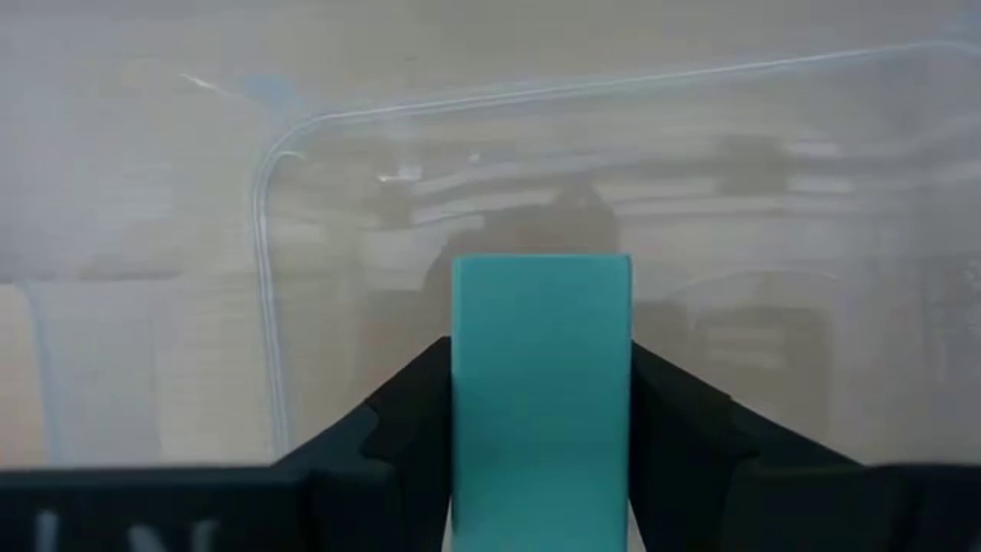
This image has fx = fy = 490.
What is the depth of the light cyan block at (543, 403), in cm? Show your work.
Real span ≈ 2.9 cm
Endpoints: (452, 403), (629, 403)
Apparent span = 629 - 452 = 177 px
Distance from the camera = focal length · real span / apparent span = 490 · 2.9 / 177 = 8.0 cm
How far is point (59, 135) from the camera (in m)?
0.12
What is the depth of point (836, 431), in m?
0.11
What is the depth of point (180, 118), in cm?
11.7
